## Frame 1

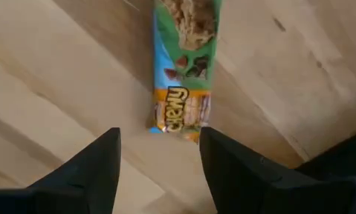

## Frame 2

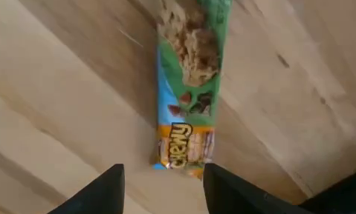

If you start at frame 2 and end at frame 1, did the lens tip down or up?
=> Down.
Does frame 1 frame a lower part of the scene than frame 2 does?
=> Yes.
